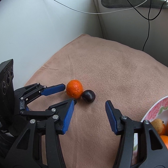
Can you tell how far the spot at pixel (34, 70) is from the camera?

About 26.7 cm.

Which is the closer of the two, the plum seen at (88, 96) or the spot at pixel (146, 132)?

The spot at pixel (146, 132).

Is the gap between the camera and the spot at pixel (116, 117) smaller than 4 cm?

No.

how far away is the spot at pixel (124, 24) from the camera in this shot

About 24.6 cm.

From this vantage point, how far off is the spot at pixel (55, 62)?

About 27.7 cm.

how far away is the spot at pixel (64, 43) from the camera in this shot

About 30.0 cm.

